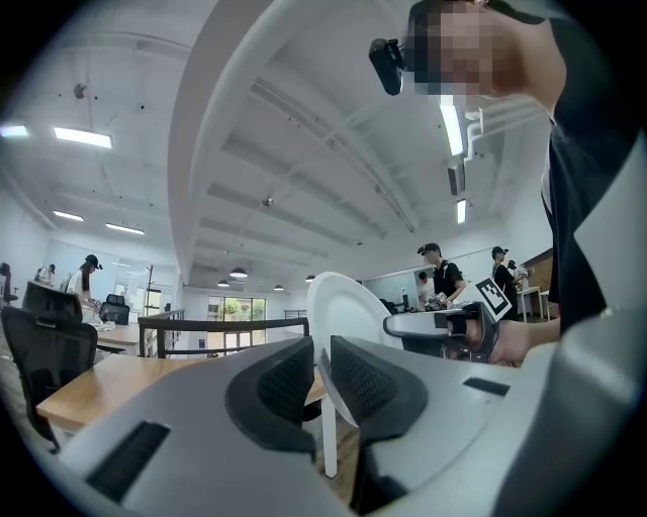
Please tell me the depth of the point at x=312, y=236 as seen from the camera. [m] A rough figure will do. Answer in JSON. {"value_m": 5.49}
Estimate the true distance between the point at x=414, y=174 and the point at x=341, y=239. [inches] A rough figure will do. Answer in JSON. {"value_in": 141}
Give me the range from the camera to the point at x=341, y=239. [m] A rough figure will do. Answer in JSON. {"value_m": 5.87}
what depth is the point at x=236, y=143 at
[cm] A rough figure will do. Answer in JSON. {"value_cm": 202}
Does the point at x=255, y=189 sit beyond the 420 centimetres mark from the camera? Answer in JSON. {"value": false}
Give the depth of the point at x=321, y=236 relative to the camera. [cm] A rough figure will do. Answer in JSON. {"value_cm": 543}
